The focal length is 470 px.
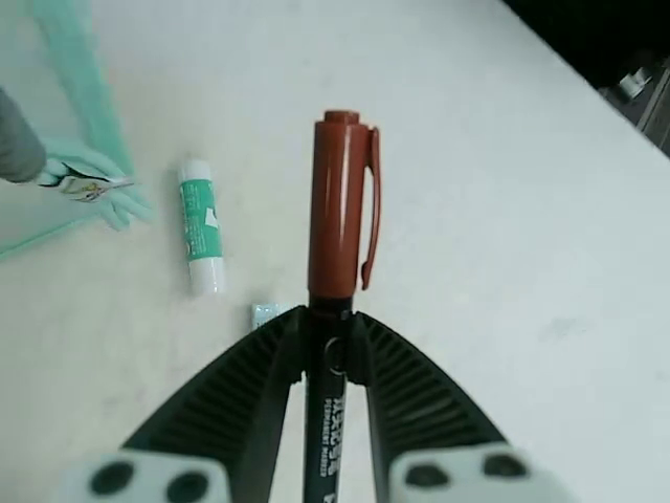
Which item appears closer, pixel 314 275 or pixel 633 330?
pixel 314 275

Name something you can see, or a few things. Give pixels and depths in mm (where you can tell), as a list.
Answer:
- small pale-blue block [267, 312]
- green-and-white glue stick [201, 224]: 281 mm
- brown capped marker [340, 210]: 122 mm

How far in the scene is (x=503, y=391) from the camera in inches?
13.34

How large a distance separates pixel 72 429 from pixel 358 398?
16.5 centimetres

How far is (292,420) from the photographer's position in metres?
0.293

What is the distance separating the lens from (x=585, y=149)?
394 millimetres

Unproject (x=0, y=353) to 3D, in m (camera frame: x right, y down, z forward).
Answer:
(-0.186, 0.055, 0.254)

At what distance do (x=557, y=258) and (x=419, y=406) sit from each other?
0.314 m

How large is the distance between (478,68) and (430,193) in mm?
113

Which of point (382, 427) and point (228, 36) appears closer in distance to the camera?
point (382, 427)

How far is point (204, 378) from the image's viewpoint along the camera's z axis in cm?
10.4

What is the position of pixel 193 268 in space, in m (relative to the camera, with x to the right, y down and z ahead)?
(-0.090, 0.010, 0.280)

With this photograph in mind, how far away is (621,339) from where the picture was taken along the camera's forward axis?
0.376m

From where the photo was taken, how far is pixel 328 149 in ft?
0.391

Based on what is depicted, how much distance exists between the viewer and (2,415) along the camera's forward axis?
0.250m

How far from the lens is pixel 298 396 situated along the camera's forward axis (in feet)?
0.971

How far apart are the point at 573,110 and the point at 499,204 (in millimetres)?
114

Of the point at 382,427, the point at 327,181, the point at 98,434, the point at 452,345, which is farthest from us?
the point at 452,345
